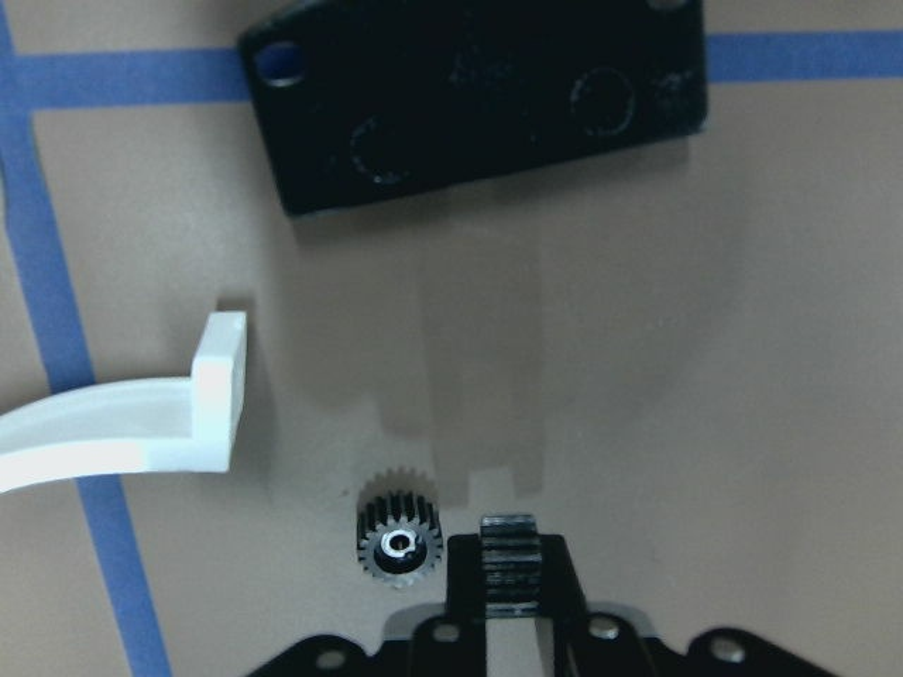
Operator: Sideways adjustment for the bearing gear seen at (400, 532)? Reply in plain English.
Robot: The left-right offset of the bearing gear seen at (400, 532) with respect to the end effector is 2.6 cm to the left.
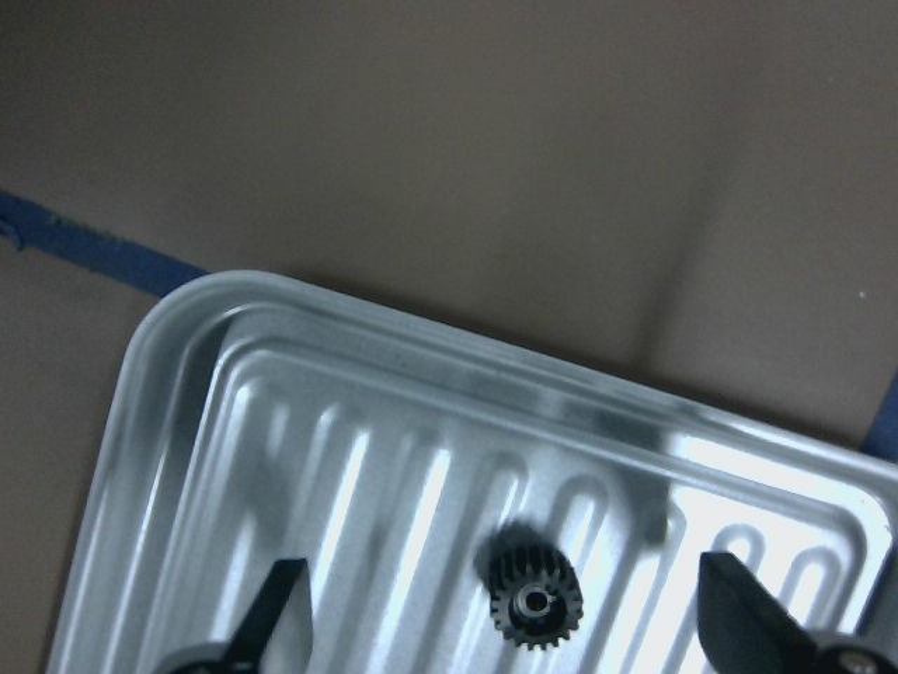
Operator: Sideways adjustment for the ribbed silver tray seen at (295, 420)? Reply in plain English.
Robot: The left-right offset of the ribbed silver tray seen at (295, 420) with respect to the end effector is 4.9 cm to the left.
